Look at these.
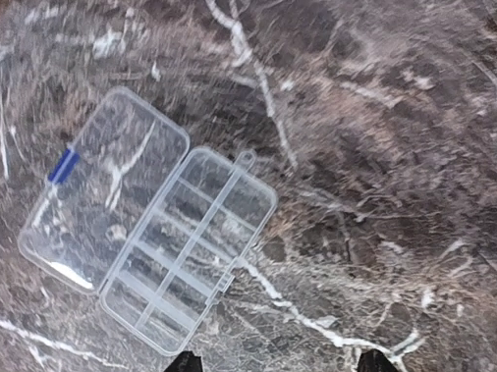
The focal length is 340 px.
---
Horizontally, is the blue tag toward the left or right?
left
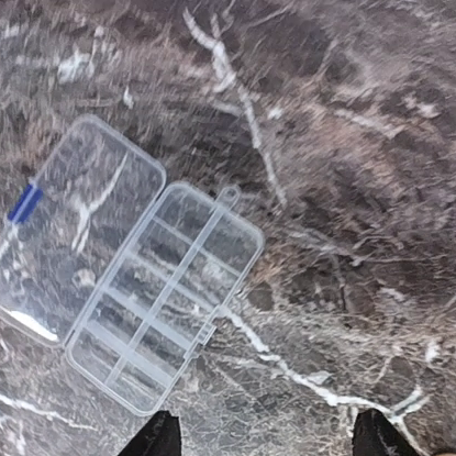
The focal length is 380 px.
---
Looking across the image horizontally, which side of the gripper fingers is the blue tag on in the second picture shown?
left
